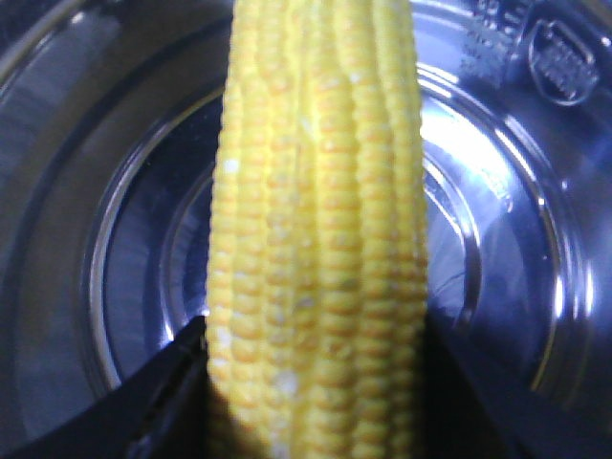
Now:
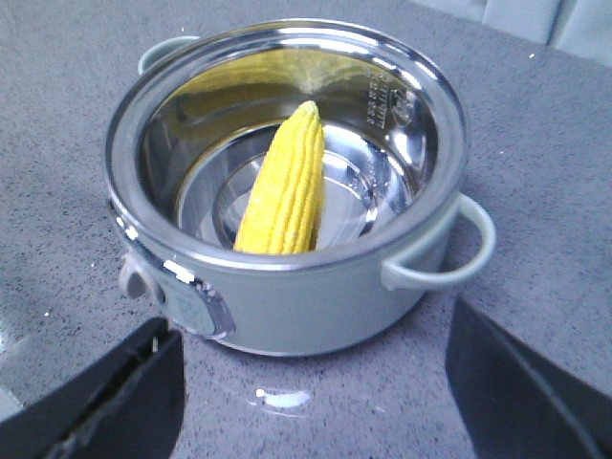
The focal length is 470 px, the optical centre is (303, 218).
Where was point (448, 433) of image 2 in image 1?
out of view
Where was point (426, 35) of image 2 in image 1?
out of view
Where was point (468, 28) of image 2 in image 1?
out of view
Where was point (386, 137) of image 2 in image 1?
[504, 119]
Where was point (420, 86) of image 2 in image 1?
out of view
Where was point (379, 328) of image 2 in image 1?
out of view
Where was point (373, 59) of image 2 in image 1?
out of view
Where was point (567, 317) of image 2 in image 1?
out of view
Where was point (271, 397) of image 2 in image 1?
out of view
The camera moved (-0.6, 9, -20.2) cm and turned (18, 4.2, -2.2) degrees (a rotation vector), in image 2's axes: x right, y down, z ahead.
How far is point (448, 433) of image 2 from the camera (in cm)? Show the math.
Match in image 1: out of view, so can't triangulate
Depth by eye ≈ 31.8 cm
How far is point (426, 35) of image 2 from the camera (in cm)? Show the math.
Match in image 1: out of view, so can't triangulate
Depth by eye ≈ 60.1 cm
